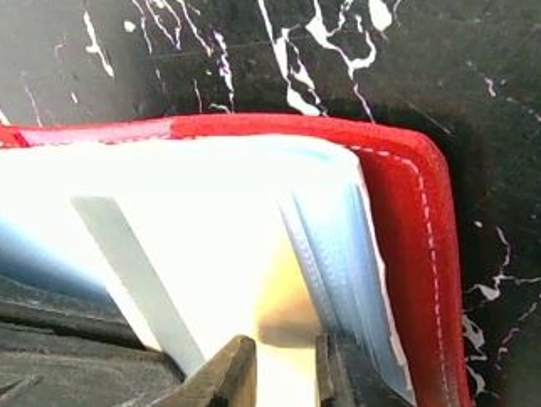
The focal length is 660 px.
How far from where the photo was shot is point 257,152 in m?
0.123

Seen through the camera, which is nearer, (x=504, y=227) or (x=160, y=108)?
(x=504, y=227)

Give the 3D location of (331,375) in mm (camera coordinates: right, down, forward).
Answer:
(11, 30, 112)

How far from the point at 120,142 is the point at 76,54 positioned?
0.044 m

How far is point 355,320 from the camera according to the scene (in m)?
0.133

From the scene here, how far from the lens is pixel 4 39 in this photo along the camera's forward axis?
21.0 cm

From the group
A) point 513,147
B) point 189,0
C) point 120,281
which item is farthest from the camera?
point 120,281

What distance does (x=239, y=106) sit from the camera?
14.0 cm

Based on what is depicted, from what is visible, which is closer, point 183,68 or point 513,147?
point 513,147

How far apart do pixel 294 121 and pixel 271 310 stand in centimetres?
4.7

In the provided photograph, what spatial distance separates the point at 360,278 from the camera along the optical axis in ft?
0.408

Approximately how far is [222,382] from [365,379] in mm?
24

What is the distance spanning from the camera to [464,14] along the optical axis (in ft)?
0.296

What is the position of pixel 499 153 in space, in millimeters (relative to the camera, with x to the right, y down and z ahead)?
(34, -7, 98)

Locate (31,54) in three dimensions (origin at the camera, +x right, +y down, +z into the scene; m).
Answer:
(-0.069, -0.042, 0.202)

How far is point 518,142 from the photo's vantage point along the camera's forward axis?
3.72 inches

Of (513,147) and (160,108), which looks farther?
(160,108)

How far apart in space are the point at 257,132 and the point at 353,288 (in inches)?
1.38

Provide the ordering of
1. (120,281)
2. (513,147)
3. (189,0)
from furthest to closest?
(120,281), (189,0), (513,147)

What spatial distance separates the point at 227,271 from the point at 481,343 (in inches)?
2.22

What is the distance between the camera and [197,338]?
0.553ft

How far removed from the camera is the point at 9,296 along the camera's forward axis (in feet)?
0.563

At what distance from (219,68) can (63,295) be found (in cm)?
8.3
